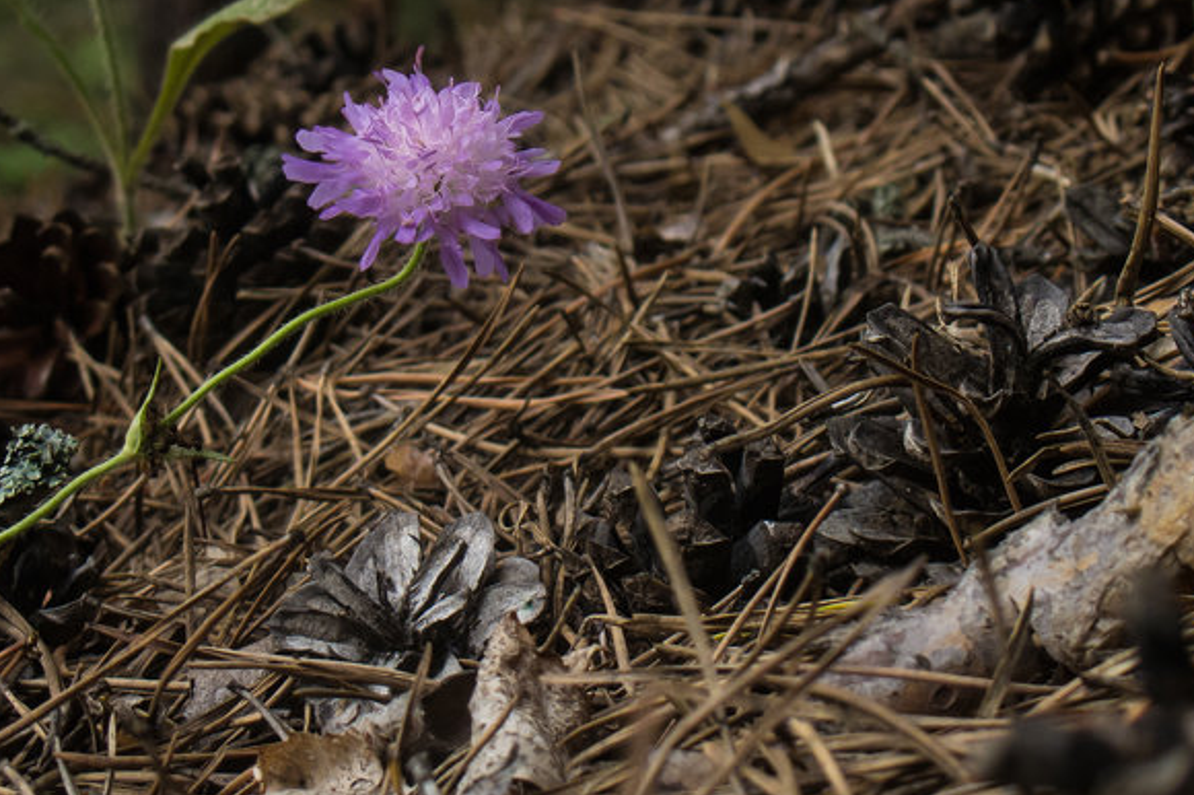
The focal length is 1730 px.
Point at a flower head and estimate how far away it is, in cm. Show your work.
Pixel: (431, 169)
Edges: (295, 136), (565, 215)
Apparent size = √((565 - 295)² + (215 - 136)²) = 281 px
Actual size ≈ 3.4 cm
Depth = focal length · actual size / apparent size = 1730 · 3.4 / 281 = 20.9 cm
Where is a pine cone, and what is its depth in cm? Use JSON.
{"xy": [42, 307], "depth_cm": 26.0}
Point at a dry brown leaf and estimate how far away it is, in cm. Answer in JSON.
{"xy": [1073, 569], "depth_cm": 17.8}
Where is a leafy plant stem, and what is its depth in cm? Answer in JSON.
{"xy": [169, 419], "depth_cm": 21.2}
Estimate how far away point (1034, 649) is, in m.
0.177
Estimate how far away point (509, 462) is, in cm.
22.9
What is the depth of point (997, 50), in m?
0.288
